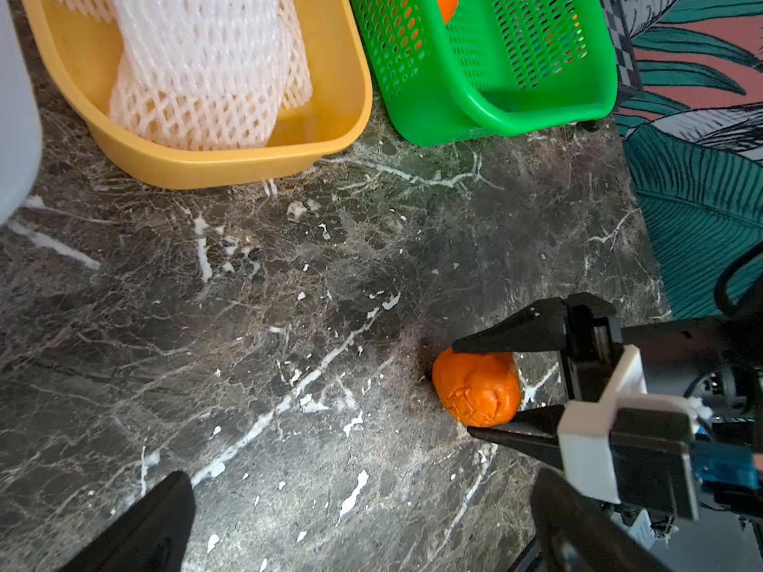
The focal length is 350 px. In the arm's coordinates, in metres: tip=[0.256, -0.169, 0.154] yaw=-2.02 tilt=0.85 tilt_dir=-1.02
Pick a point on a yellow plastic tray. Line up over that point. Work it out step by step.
Yellow plastic tray: pixel (79, 45)
Going straight down, the gripper lands at: (238, 425)
Offset right in the picture ≈ -0.100 m
Offset up in the picture ≈ 0.197 m
Picture right, in the arm's axes = (cos(yaw), sin(yaw)) = (cos(-2.02), sin(-2.02)) = (-0.434, -0.901)
Picture up, in the arm's axes = (-sin(yaw), cos(yaw)) = (0.901, -0.434)
Move = offset right · picture right + offset up · picture up = -0.100 · (-0.434, -0.901) + 0.197 · (0.901, -0.434) = (0.221, 0.005) m
Goal = tip + move = (0.256, -0.169) + (0.221, 0.005) = (0.477, -0.164) m
Length of the move = √(0.221² + 0.005²) = 0.221 m
Already lined up (within 0.02 m)? 0.221 ≥ 0.02, so no
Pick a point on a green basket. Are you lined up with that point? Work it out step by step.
Green basket: pixel (510, 71)
Going straight down, the gripper lands at: (238, 425)
Offset right in the picture ≈ 0.272 m
Offset up in the picture ≈ 0.343 m
Picture right, in the arm's axes = (cos(yaw), sin(yaw)) = (cos(-2.02), sin(-2.02)) = (-0.434, -0.901)
Picture up, in the arm's axes = (-sin(yaw), cos(yaw)) = (0.901, -0.434)
Move = offset right · picture right + offset up · picture up = 0.272 · (-0.434, -0.901) + 0.343 · (0.901, -0.434) = (0.191, -0.394) m
Goal = tip + move = (0.256, -0.169) + (0.191, -0.394) = (0.447, -0.563) m
Length of the move = √(0.191² + (-0.394)²) = 0.438 m
Lined up (within 0.02 m)? 0.438 ≥ 0.02, so no
